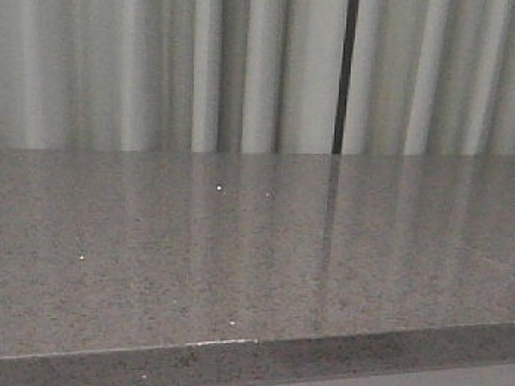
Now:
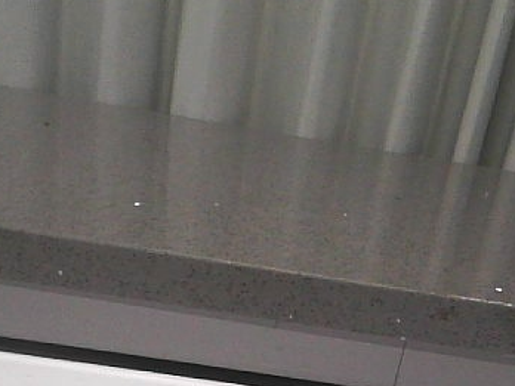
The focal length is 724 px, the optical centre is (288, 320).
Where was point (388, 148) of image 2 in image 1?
[125, 147]
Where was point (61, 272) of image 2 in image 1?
out of view
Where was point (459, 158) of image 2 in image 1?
[198, 148]
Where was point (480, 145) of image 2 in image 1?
[215, 132]
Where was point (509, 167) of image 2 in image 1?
[246, 149]
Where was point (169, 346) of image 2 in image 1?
out of view
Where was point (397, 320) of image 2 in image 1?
[142, 376]
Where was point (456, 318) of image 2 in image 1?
[197, 362]
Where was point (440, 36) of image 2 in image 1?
[152, 30]
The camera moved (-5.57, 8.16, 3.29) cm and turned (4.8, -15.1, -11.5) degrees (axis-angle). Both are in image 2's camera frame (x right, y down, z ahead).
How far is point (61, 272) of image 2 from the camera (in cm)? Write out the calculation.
In image 1: out of view, so can't triangulate
Depth ~ 52.1 cm
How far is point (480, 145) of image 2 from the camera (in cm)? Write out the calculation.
In image 1: (215, 132)
Lens distortion: small
Corrected for the turn = (215, 132) rotated by (-4.8, 15.1, 11.5) degrees = (439, 202)
Disparity in y = 202 - 145 = 57 px
Pixels from centre = 202 - 320 = -118 px
Depth = (focal length * move down - pixels from centre * move ahead) / disparity = (724 * 8.16 - (-118) * 3.29) / 57 = (5907.84 - (-388.22)) / 57 = 6296.06 / 57 = 110.5 cm
